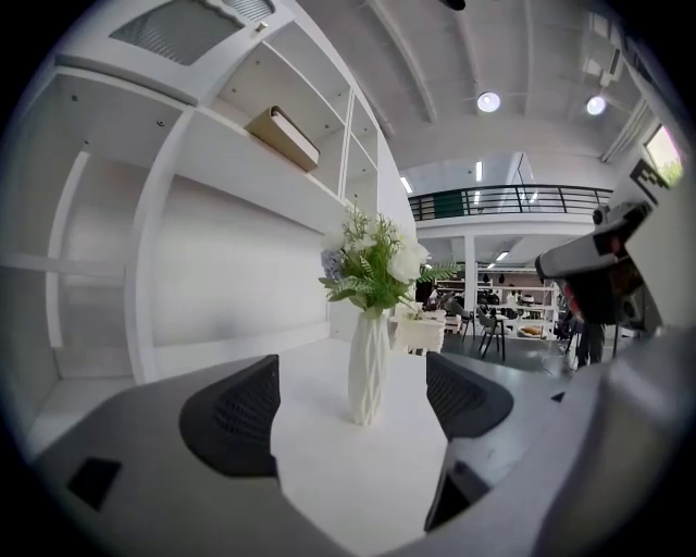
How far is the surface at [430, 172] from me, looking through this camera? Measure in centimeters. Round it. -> Somewhere near 451cm.
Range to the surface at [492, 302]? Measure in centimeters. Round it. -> Its depth is about 364cm.
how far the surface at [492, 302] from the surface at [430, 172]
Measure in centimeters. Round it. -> Somewhere around 441cm.
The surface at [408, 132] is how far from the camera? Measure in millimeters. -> It's about 3968mm away.
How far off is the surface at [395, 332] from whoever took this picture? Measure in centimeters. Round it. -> It's 139cm away.
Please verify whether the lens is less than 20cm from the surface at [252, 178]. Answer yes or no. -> no
